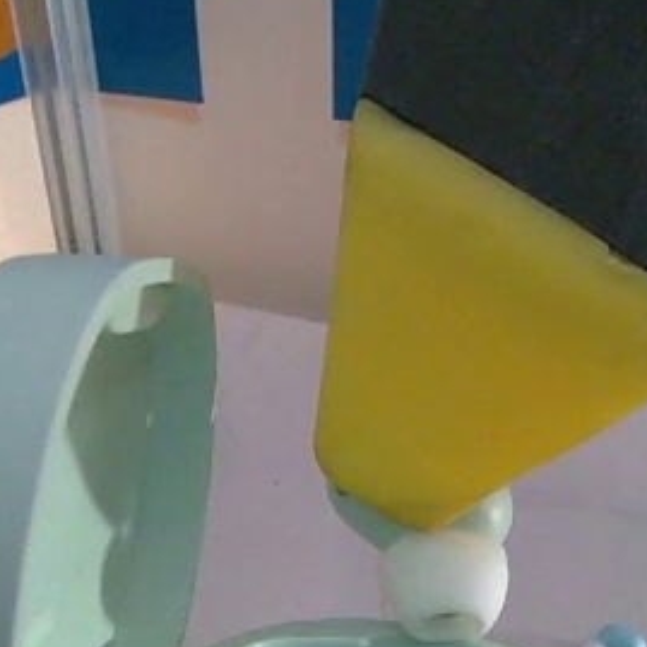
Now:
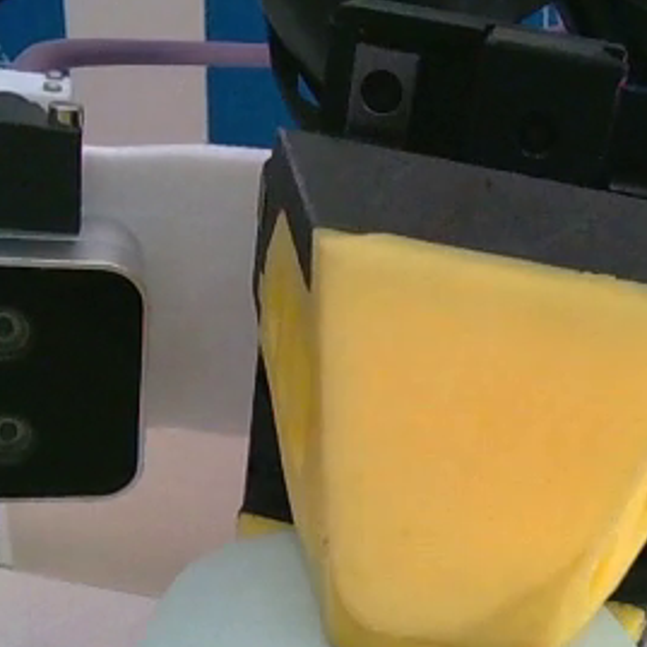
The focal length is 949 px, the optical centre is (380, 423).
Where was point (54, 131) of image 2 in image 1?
out of view
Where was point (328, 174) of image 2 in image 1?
moved
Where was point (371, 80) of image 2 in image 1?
moved
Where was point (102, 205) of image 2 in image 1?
out of view
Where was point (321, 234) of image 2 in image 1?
moved
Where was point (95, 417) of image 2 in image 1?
out of view
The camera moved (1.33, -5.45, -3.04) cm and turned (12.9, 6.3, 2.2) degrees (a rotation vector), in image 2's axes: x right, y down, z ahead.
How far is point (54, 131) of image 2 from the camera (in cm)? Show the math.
Same point in image 1: out of view, so can't triangulate
Depth by eye ≈ 13.6 cm
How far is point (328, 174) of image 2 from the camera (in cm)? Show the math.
Same point in image 1: it moved, so can't triangulate
Depth by eye ≈ 9.3 cm
